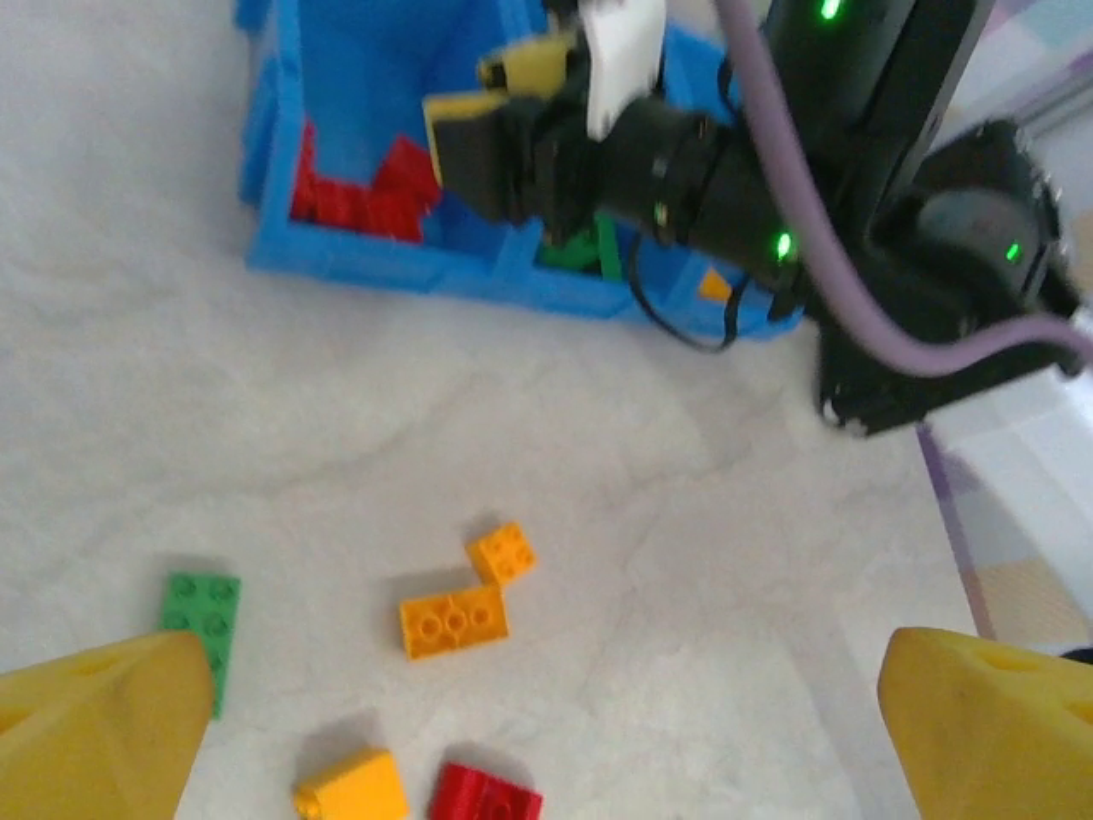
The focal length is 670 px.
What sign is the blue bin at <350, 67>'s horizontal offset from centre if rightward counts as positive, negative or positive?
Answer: negative
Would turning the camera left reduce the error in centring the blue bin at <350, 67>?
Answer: yes
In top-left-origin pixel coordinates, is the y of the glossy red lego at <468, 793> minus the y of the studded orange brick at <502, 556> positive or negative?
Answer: positive
